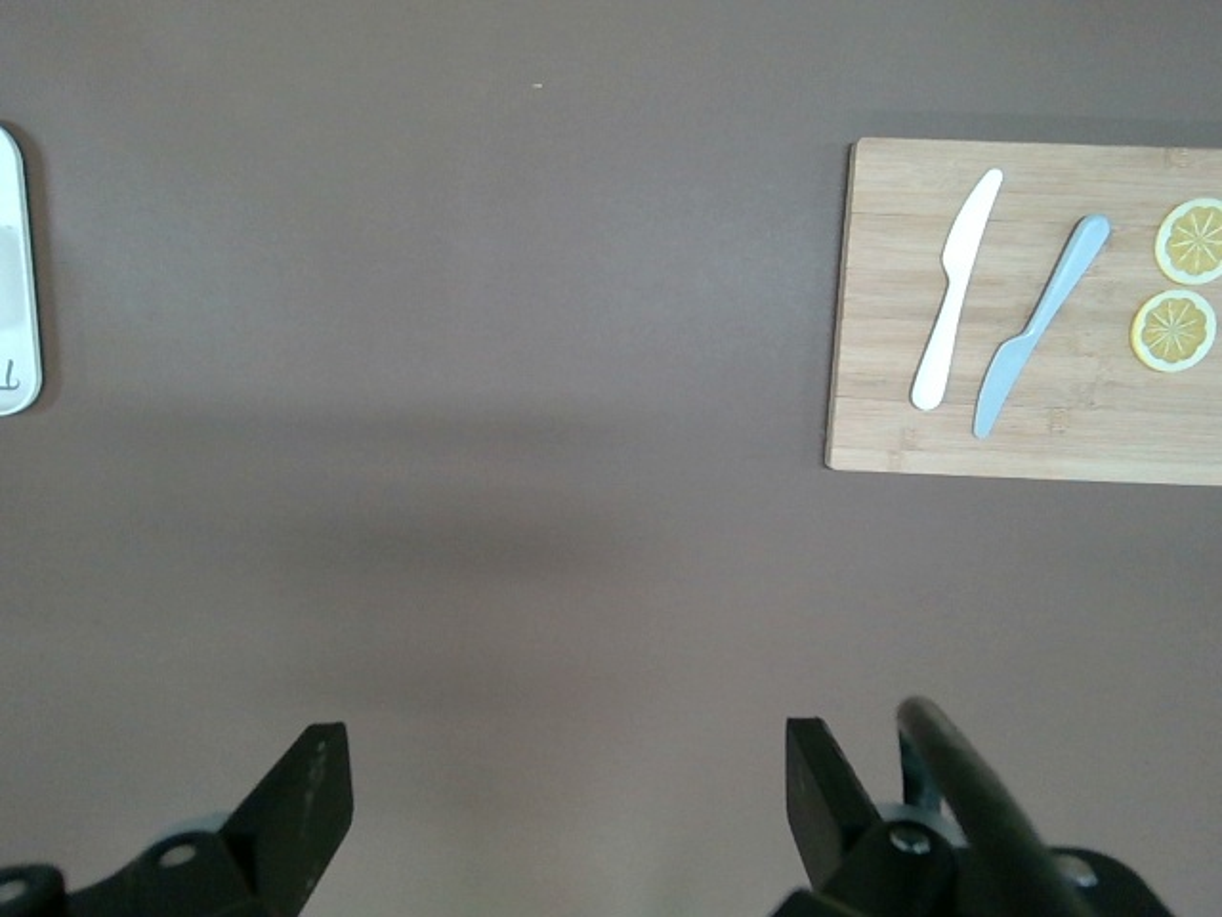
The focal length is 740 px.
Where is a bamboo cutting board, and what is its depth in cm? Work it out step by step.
Location: (1089, 415)
Opposite edges: (1023, 475), (1035, 143)
Size in pixels = √((1035 − 1023)² + (475 − 143)²) = 332 px
Physical size ≈ 23.9 cm
Distance = focal length × physical size / size in pixels = 740 × 23.9 / 332 = 53.3 cm
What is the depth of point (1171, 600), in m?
0.576
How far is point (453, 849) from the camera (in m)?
0.627
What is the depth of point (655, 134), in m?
0.532
